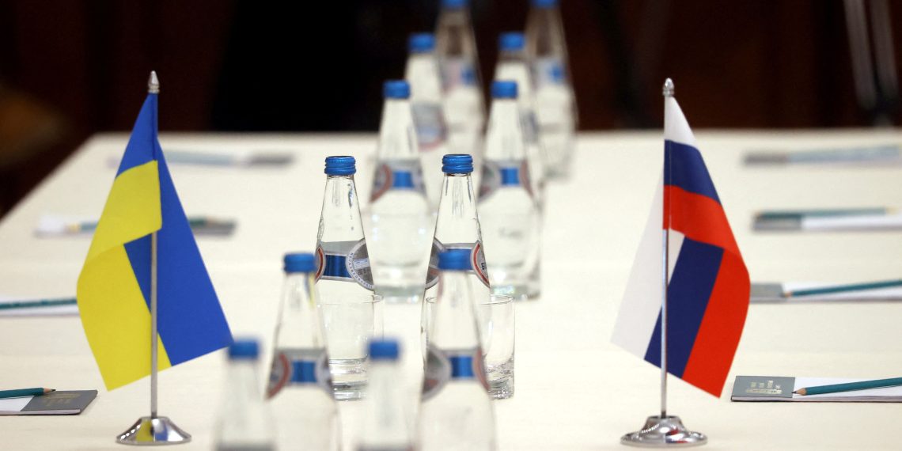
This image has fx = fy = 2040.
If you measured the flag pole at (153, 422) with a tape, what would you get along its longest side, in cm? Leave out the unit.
30
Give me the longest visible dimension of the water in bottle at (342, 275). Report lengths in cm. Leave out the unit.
21
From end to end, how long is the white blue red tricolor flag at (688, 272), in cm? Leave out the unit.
23
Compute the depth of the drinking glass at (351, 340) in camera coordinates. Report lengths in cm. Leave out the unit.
177
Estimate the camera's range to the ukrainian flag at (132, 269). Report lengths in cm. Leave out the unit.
165
